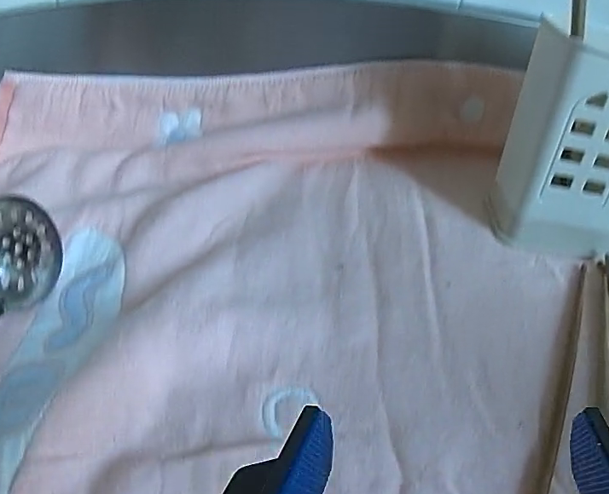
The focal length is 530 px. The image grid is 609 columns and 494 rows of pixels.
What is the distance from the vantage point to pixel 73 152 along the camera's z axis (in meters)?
0.379

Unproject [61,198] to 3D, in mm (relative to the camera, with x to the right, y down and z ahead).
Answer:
(-171, -35, 336)

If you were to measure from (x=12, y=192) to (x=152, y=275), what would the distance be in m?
0.153

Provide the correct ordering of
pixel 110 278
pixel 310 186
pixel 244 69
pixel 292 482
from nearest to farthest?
pixel 292 482 → pixel 110 278 → pixel 310 186 → pixel 244 69

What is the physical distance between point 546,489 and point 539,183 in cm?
18.2

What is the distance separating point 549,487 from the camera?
190 mm

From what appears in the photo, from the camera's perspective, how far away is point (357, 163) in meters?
0.383

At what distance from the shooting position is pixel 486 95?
15.15 inches

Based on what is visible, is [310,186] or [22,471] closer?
[22,471]

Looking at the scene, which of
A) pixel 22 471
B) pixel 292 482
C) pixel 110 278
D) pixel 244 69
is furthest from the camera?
pixel 244 69

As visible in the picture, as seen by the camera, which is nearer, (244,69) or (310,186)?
(310,186)

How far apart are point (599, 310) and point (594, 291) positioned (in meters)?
0.017

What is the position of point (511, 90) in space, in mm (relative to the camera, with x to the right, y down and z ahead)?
(157, -127, 379)

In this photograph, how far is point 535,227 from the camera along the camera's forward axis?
310 mm

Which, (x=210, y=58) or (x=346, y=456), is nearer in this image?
(x=346, y=456)

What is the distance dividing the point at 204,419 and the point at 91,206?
0.179m

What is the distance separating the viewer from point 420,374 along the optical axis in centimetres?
24.2

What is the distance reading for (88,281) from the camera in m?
0.283

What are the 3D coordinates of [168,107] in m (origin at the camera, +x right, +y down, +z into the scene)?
(-0.109, -0.106, 0.390)

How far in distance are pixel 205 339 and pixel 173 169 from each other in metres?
0.152

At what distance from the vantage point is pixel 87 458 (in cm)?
20.2

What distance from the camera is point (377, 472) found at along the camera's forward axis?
20.3cm

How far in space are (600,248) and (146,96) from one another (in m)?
0.350
